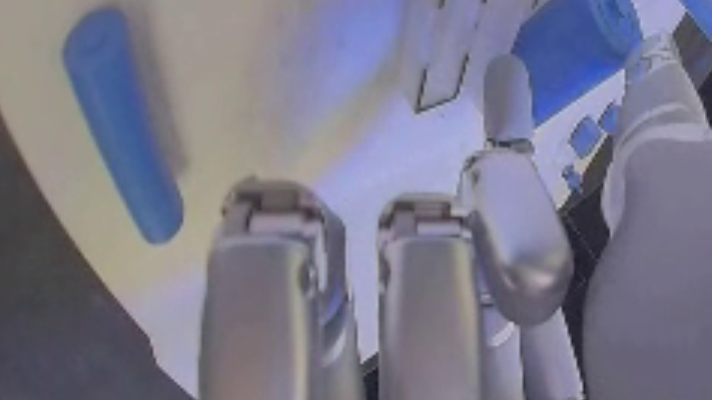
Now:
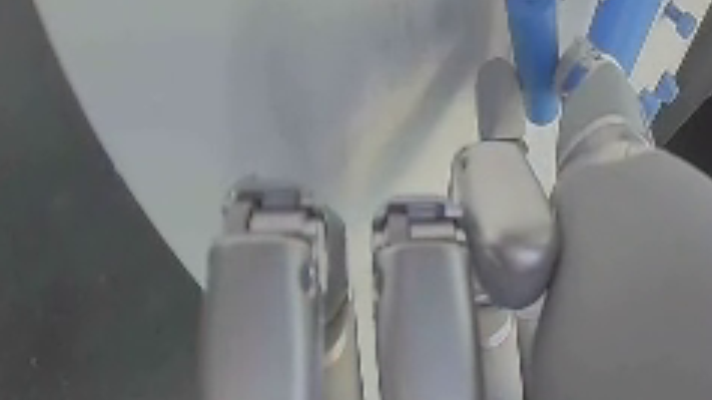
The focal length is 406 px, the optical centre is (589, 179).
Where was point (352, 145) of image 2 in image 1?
[242, 124]
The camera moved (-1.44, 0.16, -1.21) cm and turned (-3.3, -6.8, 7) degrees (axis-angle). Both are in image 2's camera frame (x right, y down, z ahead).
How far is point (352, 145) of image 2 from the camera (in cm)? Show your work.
Same point in image 1: (242, 124)
Lens distortion: too large to triangulate
Depth ≈ 10.8 cm
